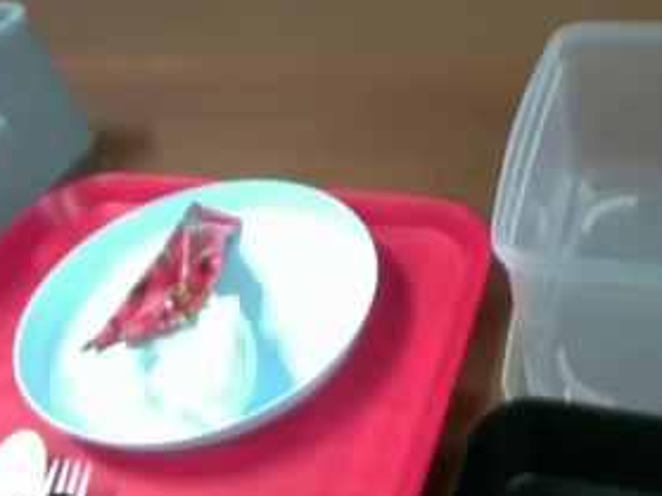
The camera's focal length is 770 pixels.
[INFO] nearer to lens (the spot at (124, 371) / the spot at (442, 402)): The spot at (442, 402).
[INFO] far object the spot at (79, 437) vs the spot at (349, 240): The spot at (349, 240).
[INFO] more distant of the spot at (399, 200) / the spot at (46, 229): The spot at (46, 229).
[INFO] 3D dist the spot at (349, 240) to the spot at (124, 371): 0.131 metres.
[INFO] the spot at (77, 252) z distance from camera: 0.456 metres.
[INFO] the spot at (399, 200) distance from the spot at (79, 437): 0.204 metres.
